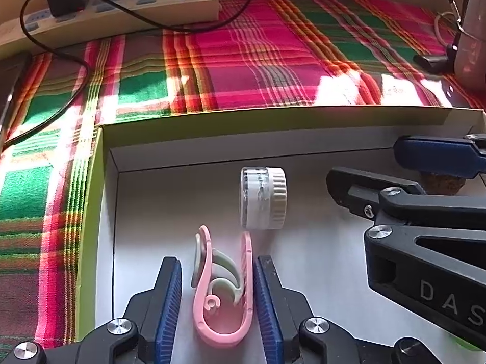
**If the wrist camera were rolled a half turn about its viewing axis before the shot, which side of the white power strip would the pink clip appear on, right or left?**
left

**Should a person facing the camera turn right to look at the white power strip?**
yes

